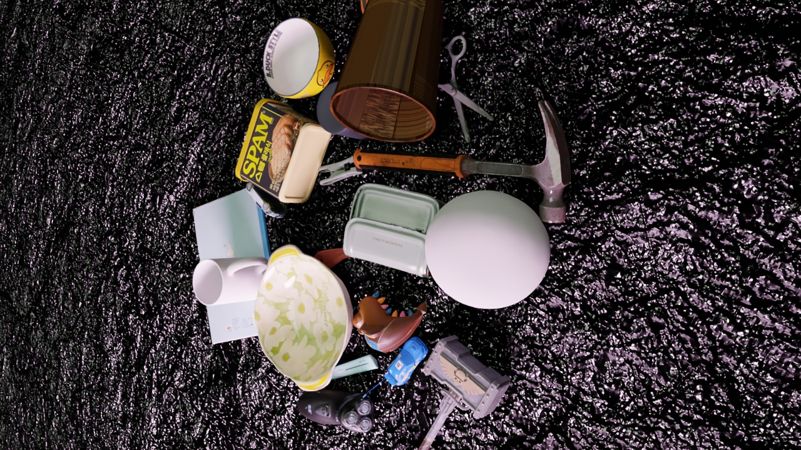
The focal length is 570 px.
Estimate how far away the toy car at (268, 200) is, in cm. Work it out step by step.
Opposite edges: (245, 186), (286, 213)
True size across the line of sight ~ 8.0 cm
Size in the image = sqrt((286 - 245)**2 + (213 - 186)**2) = 49 px
Depth = focal length * true size / size in the image = 570 * 8.0 / 49 = 93.1 cm
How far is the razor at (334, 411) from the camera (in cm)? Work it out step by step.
Opposite edges: (297, 402), (373, 420)
True size across the line of sight ~ 11.5 cm
Size in the image = sqrt((373 - 297)**2 + (420 - 402)**2) = 78 px
Depth = focal length * true size / size in the image = 570 * 11.5 / 78 = 84.0 cm
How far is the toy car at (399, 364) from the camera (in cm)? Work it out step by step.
Opposite edges: (412, 337), (367, 394)
True size across the line of sight ~ 10.0 cm
Size in the image = sqrt((412 - 367)**2 + (394 - 337)**2) = 73 px
Depth = focal length * true size / size in the image = 570 * 10.0 / 73 = 78.1 cm
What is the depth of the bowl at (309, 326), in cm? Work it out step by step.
Opposite edges: (301, 250), (301, 389)
True size across the line of sight ~ 21.1 cm
Size in the image = 389 - 250 = 139 px
Depth = focal length * true size / size in the image = 570 * 21.1 / 139 = 86.5 cm
